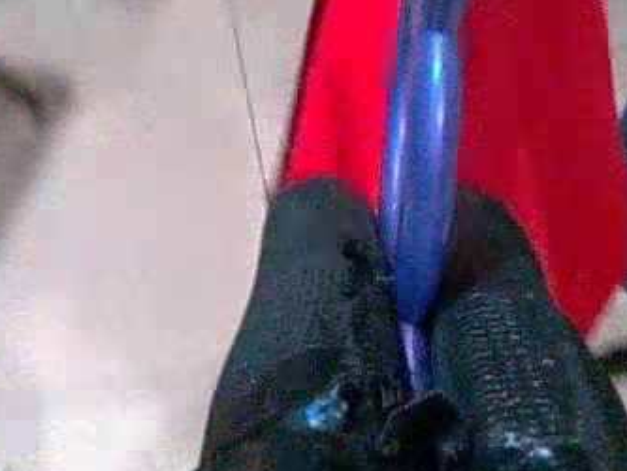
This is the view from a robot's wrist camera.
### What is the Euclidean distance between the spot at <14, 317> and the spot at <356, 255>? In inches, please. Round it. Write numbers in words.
Thirty-nine inches.

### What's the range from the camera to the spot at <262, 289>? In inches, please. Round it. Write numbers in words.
Three inches.

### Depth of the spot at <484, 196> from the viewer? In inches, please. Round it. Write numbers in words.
Three inches.

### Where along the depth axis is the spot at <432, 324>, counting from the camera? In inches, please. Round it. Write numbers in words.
Three inches.

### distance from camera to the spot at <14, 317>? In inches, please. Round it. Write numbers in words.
Thirty-nine inches.

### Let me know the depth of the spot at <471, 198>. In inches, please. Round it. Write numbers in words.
Three inches.

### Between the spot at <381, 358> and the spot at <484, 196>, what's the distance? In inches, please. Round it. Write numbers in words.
One inch.

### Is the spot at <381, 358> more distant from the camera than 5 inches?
No.

